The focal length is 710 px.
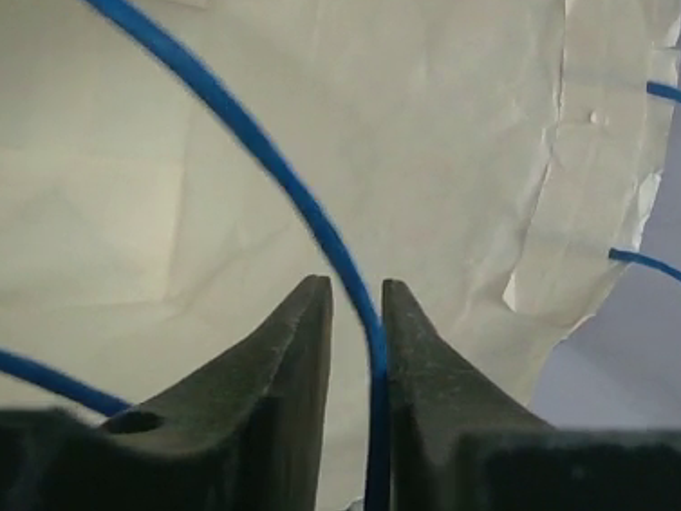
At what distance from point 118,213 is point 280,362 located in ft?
1.178

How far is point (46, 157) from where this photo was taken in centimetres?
39.0

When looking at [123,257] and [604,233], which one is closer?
[604,233]

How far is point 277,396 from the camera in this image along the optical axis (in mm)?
85

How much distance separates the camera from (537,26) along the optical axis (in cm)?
32.2

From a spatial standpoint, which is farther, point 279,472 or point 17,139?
point 17,139

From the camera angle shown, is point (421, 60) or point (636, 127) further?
point (421, 60)

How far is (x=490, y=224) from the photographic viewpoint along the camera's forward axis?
349mm

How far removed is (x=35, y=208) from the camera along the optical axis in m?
0.393

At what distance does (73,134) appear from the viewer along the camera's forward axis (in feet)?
1.300

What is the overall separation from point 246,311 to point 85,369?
100mm

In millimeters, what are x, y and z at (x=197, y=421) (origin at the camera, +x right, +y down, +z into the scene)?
(-15, 17, 77)

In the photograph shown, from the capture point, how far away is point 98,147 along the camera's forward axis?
16.11 inches

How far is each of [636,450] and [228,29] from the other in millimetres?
411

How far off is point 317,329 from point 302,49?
31.2 cm

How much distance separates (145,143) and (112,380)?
0.464 feet

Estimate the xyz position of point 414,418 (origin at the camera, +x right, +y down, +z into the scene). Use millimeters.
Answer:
(8, 18, 78)

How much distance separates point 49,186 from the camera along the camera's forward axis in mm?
396

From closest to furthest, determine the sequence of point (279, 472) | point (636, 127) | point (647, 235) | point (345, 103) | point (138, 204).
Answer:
1. point (279, 472)
2. point (636, 127)
3. point (345, 103)
4. point (138, 204)
5. point (647, 235)

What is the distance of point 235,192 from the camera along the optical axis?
46.2cm

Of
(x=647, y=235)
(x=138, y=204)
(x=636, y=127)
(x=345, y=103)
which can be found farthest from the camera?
(x=647, y=235)

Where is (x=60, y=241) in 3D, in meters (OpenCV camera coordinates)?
(-0.158, -0.009, 0.409)

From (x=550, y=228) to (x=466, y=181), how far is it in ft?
0.159
